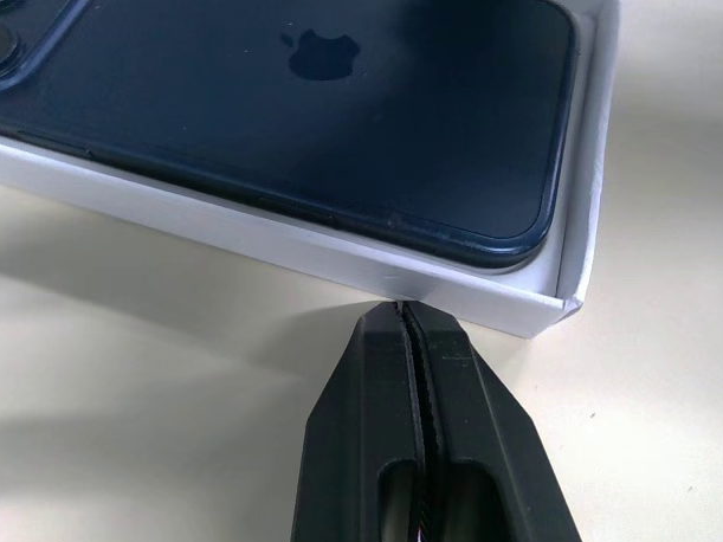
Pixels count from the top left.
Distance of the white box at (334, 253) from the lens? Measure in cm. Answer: 9.2 centimetres.
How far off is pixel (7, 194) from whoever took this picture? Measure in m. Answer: 0.107 metres.
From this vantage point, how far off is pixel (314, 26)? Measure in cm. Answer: 11.3 centimetres.
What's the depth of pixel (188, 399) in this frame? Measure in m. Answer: 0.096 metres.
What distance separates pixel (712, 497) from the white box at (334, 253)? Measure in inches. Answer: 3.6 inches.
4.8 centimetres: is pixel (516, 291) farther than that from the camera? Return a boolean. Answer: True
